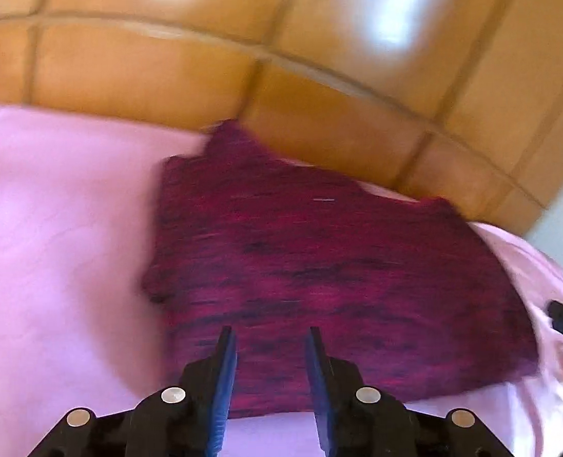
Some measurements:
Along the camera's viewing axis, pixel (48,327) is 15.8 cm out.
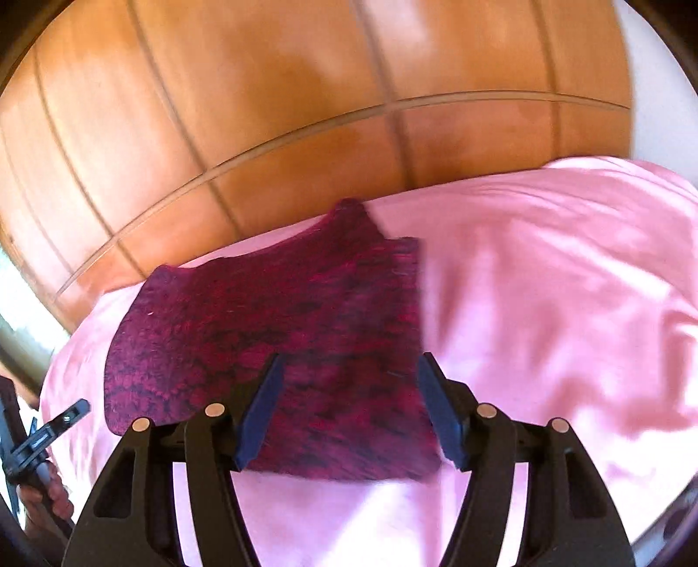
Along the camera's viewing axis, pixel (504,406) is 19.2 cm out.
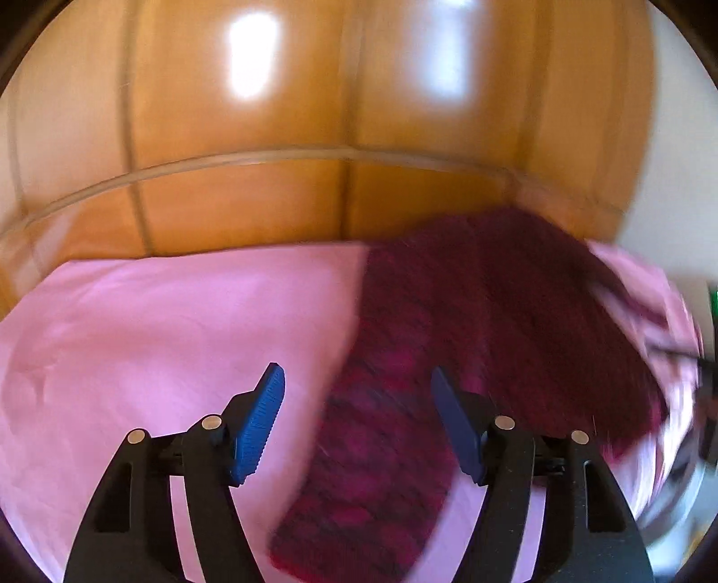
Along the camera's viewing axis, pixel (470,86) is 36.4 cm out.
